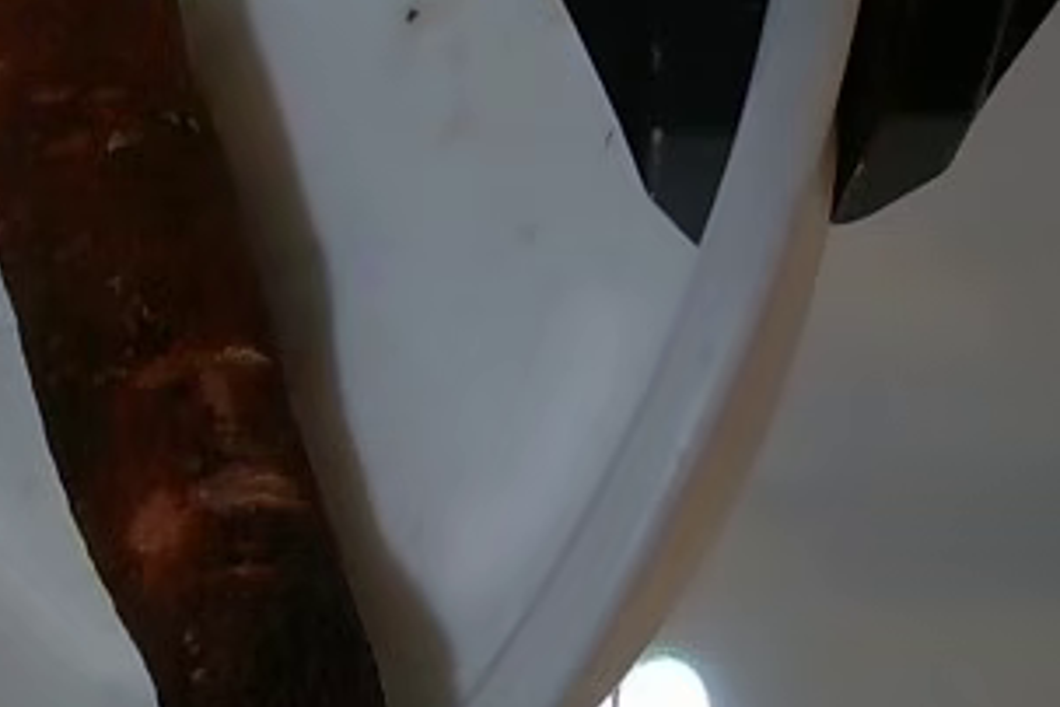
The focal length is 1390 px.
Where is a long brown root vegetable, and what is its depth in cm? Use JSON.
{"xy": [82, 141], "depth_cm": 13.0}
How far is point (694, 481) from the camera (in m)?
0.07
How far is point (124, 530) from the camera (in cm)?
11.6
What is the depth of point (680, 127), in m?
0.08
